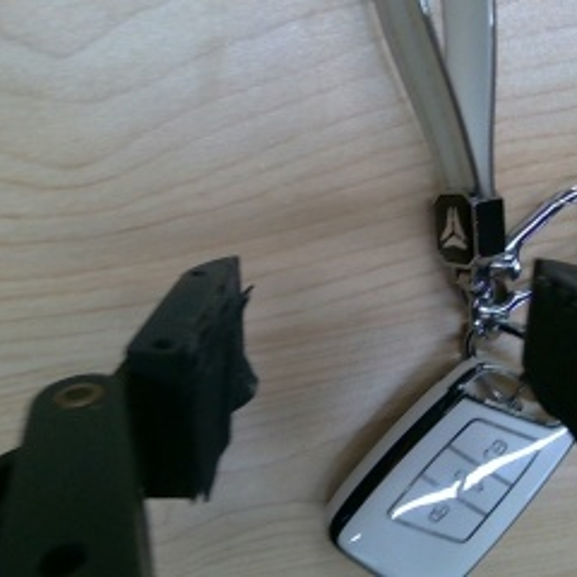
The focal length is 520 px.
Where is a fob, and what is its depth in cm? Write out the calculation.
Location: (453, 474)
Edge pixels: (392, 430), (504, 529)
Span in the image = sqrt((504 - 392)**2 + (529 - 430)**2) = 149 px
Actual span ~ 3.9 cm
Depth = focal length * actual span / span in the image = 520 * 3.9 / 149 = 13.6 cm
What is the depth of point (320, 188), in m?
0.127
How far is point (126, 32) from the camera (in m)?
0.117
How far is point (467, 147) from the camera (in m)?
0.123
